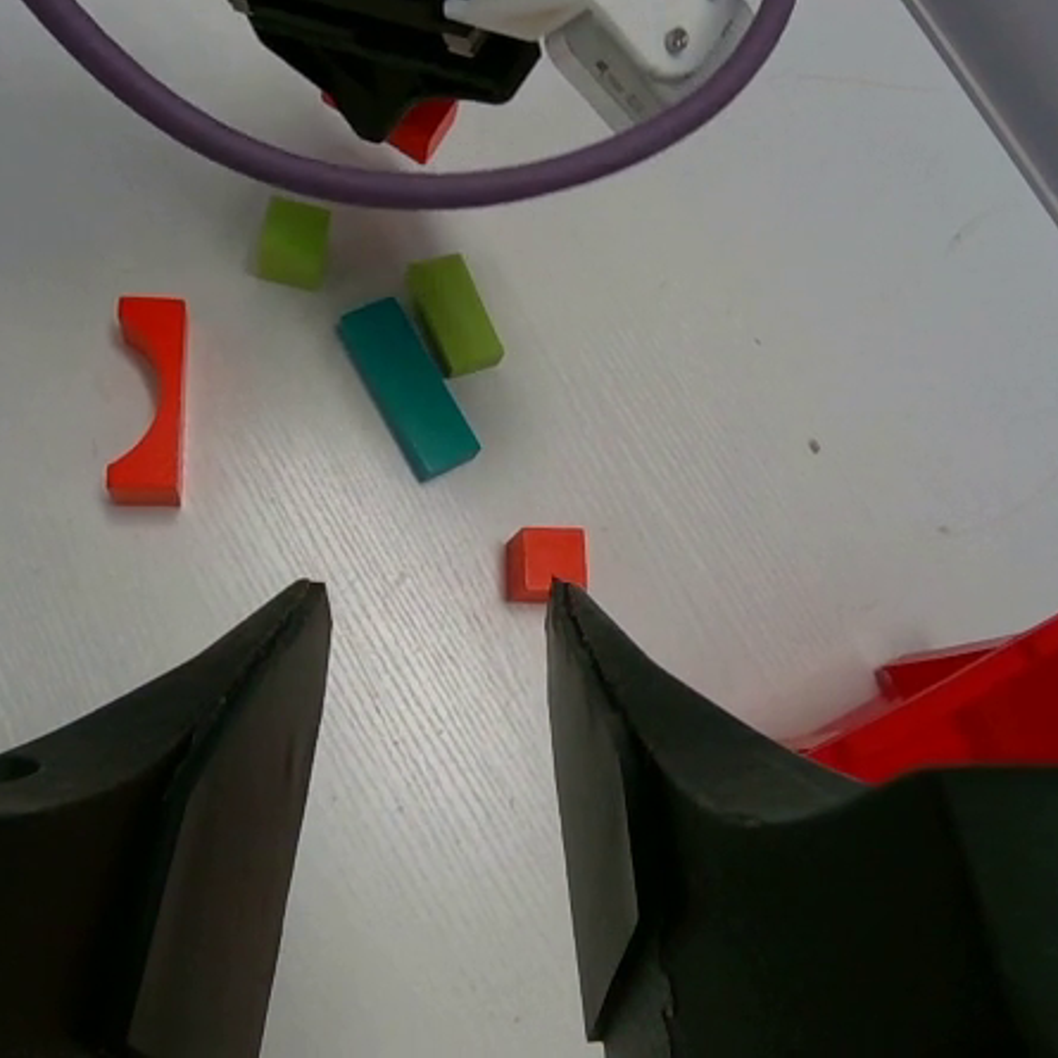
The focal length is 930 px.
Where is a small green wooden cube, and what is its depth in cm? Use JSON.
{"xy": [441, 286], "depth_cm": 39.3}
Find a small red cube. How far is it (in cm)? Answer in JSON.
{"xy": [540, 552], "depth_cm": 35.6}
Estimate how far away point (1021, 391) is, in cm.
46.7
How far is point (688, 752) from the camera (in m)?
0.08
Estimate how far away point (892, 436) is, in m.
0.44
